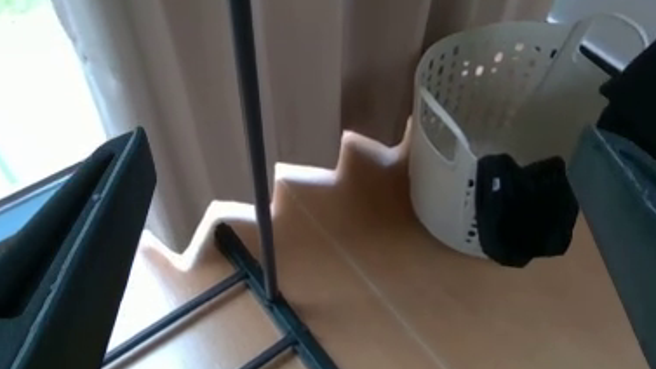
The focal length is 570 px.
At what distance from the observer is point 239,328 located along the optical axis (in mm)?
1075

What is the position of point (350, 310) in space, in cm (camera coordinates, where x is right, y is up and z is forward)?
(4.0, -23.9, 109.3)

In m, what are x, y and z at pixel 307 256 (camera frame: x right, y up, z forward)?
(-0.046, -0.146, 1.171)

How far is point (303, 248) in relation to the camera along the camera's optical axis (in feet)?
3.894

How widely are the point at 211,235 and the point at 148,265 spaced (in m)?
0.139

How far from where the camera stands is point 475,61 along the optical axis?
1161mm

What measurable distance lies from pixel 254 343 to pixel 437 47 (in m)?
0.662

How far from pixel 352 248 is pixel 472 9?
539 mm

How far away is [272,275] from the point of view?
101.0cm

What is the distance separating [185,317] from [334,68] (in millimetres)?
546

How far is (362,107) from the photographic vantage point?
121.1 cm

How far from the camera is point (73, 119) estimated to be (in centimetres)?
117.7

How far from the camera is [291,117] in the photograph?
1118 millimetres

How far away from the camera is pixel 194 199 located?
1094 millimetres

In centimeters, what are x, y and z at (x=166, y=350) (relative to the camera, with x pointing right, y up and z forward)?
(-30.0, -30.5, 105.0)

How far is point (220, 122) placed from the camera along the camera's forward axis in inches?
39.70

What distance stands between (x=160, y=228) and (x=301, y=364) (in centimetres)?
36.6

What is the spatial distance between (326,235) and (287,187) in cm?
16.0
